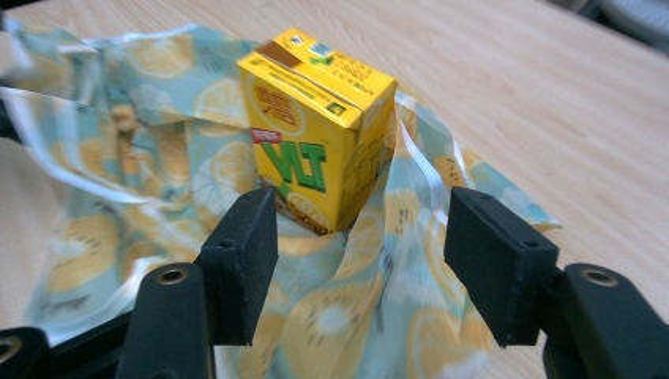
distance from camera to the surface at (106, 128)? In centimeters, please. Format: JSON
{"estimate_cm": 21.5}

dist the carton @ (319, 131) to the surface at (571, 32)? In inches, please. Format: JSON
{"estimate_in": 15.7}

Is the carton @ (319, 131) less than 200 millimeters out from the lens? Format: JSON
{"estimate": true}

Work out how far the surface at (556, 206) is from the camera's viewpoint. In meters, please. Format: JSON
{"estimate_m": 0.247}

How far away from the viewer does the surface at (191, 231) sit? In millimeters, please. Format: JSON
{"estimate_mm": 201}

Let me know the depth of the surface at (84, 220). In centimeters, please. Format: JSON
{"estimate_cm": 18.0}

